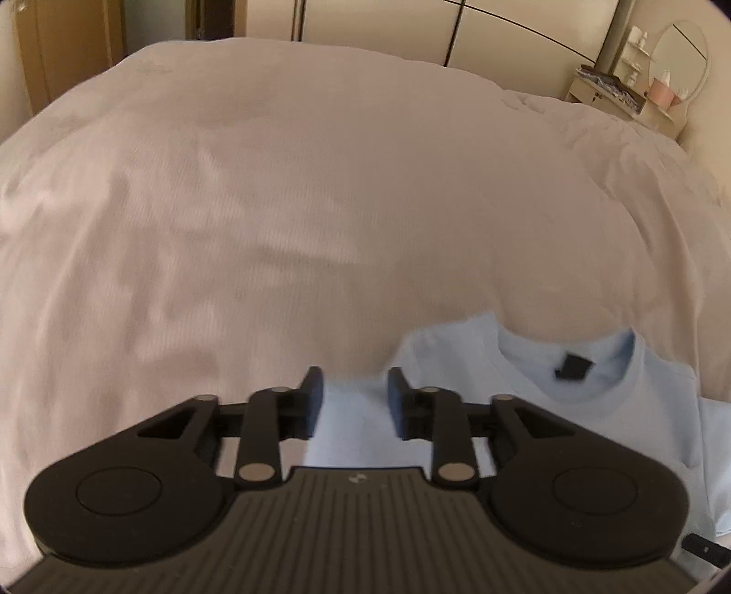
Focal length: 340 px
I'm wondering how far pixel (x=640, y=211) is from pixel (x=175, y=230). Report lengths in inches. about 25.8 inches
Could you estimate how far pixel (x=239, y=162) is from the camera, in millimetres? about 288 millimetres
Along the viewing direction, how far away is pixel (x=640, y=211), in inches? about 16.3 inches
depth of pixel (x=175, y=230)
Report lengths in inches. about 9.3 inches
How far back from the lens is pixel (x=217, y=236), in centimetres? about 24.5 centimetres
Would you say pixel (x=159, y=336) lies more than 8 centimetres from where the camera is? yes
